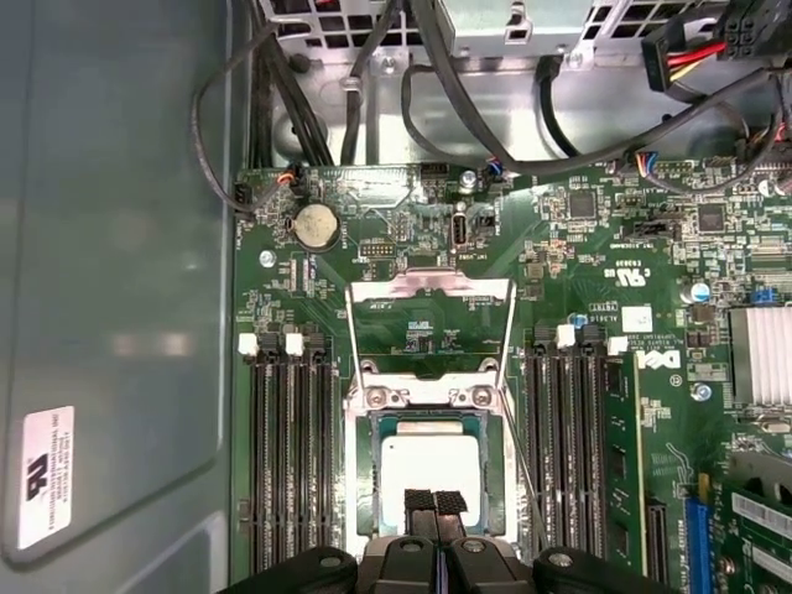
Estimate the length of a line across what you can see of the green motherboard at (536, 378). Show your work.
Actual size: about 22.4 cm
Edge pixels: (234, 378), (733, 378)
Apparent size = 733 - 234 = 499 px
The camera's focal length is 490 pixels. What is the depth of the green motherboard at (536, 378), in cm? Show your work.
Distance = focal length * actual size / apparent size = 490 * 22.4 / 499 = 22.0 cm
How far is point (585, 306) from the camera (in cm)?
22.2
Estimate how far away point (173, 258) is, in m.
0.178
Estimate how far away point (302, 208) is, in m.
0.225
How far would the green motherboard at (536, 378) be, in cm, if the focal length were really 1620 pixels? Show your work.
Distance = focal length * actual size / apparent size = 1620 * 22.4 / 499 = 72.7 cm
